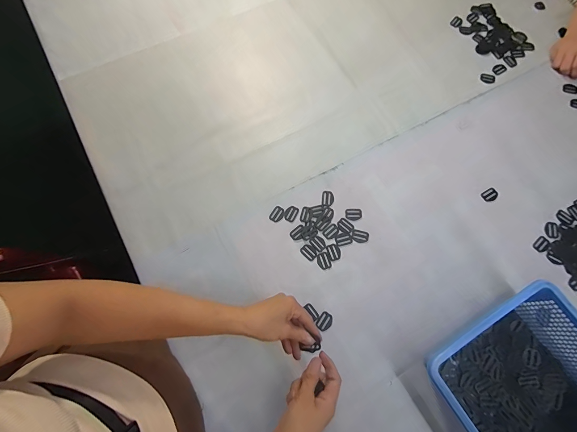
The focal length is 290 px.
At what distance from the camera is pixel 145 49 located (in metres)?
0.708

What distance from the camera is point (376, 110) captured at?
643 mm

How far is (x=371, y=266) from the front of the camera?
543 mm

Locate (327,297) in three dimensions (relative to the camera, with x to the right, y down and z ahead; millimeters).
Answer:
(74, 152, 533)

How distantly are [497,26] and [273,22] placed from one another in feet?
1.767

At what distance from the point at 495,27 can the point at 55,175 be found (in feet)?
3.773

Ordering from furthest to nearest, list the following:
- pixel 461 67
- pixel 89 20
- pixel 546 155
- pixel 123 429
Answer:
pixel 89 20, pixel 461 67, pixel 546 155, pixel 123 429

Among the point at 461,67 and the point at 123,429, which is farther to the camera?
the point at 461,67

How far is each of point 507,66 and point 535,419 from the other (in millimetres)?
710

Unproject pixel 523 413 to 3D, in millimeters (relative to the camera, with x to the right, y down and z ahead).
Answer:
(378, 318, 458)

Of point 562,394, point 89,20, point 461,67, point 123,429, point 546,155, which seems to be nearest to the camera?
point 123,429

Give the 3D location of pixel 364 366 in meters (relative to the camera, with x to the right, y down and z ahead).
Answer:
(0.136, 0.267, 0.505)

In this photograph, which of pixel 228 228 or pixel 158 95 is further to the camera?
pixel 158 95

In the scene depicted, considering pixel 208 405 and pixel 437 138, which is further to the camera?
pixel 437 138

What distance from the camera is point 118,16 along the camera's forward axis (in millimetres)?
737

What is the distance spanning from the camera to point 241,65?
0.675 metres

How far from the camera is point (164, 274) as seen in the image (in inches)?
21.38

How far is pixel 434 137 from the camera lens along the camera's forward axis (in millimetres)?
611

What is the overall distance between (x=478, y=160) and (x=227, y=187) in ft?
1.735

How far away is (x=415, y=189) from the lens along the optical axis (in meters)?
0.582

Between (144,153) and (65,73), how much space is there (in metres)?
0.310

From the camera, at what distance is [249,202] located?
0.585 m

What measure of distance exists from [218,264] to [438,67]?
666 millimetres
